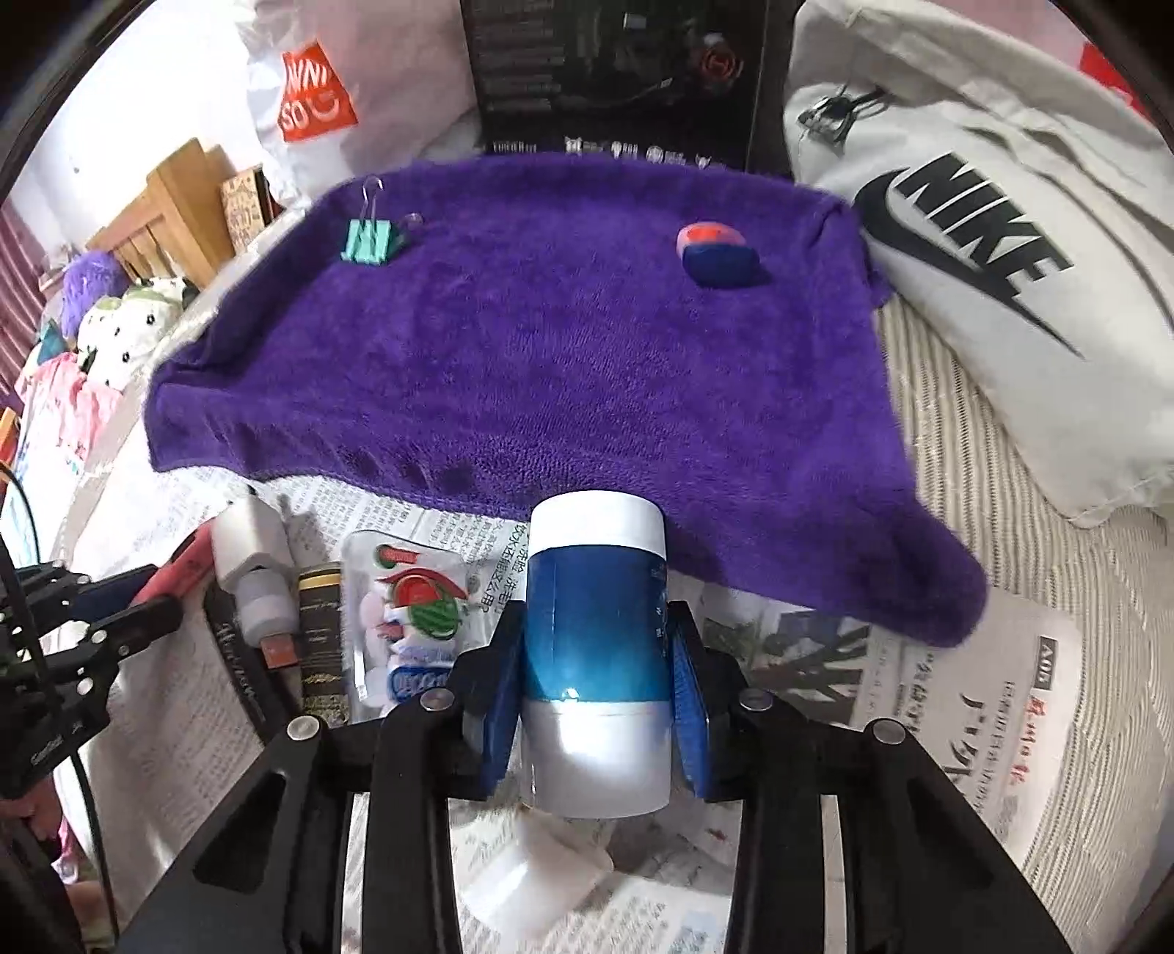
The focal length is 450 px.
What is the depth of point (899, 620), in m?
0.115
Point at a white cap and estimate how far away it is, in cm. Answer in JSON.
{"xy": [580, 518], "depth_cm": 10.2}
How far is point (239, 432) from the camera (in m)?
0.140
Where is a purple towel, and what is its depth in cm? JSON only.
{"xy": [540, 349], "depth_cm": 17.4}
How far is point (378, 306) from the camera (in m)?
0.197
